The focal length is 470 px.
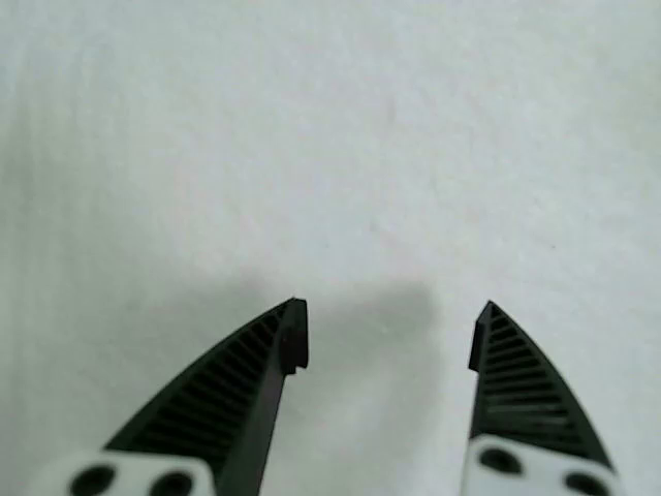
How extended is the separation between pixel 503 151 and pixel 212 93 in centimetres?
9.3

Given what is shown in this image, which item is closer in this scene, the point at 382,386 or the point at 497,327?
the point at 497,327

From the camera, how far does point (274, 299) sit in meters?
0.14

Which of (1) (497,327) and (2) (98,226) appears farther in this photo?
(2) (98,226)

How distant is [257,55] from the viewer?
151 millimetres

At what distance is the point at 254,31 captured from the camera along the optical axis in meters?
0.15

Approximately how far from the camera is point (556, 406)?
0.09 meters

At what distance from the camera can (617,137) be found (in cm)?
14.1

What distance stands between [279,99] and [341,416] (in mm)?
99

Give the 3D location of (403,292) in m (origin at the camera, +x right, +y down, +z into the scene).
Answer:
(0.022, 0.013, 0.139)

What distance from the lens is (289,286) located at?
5.54 inches

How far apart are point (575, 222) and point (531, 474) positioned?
0.291 ft

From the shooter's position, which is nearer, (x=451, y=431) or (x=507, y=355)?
(x=507, y=355)

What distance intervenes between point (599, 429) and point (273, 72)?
0.471 feet

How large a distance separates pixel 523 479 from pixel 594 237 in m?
0.09

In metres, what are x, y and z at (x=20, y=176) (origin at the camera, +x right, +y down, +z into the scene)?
(-0.100, -0.023, 0.151)

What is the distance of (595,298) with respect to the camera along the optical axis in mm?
136

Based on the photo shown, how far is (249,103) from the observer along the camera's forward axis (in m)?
0.15

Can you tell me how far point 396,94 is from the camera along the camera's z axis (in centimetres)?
14.7

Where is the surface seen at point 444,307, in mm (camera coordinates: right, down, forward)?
(34, 17, 137)

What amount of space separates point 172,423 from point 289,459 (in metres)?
0.06
